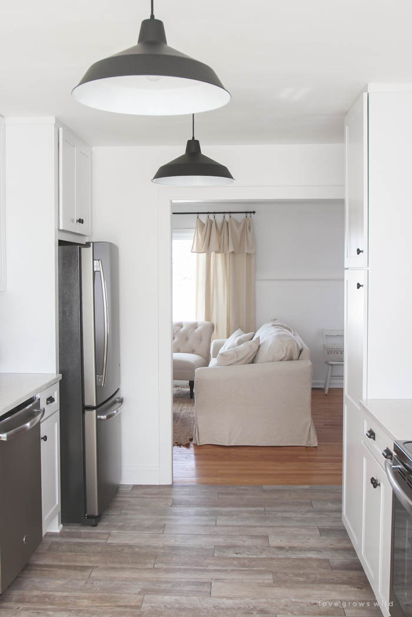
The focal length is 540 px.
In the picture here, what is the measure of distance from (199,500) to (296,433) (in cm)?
144

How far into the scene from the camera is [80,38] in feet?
7.15

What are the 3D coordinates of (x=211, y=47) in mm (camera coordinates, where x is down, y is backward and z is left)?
(-1092, -2273, -23)

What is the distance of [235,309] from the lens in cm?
734

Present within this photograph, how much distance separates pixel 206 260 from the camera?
7434 mm

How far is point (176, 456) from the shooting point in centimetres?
461

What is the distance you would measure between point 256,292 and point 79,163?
4.11 metres

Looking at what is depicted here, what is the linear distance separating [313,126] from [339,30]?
1356 mm

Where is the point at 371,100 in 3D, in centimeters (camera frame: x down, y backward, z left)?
(-104, -272, -83)

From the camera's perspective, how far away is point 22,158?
3.26 metres

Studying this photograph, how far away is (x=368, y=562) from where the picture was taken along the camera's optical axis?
2533 mm

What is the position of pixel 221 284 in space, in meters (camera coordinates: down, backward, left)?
(-0.33, -7.43, -0.20)

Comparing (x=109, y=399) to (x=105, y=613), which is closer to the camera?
(x=105, y=613)

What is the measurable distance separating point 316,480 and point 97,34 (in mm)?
3282

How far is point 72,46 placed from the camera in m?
2.26

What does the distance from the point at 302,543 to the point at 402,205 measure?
6.35 feet

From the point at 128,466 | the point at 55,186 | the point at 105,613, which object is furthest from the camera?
the point at 128,466

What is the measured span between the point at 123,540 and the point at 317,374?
4.71 meters

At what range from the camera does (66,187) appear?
3396 mm

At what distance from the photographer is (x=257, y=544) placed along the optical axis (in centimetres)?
310

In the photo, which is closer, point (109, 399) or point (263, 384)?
point (109, 399)

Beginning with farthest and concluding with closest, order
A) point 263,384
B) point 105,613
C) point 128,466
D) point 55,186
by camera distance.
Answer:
point 263,384 > point 128,466 > point 55,186 > point 105,613
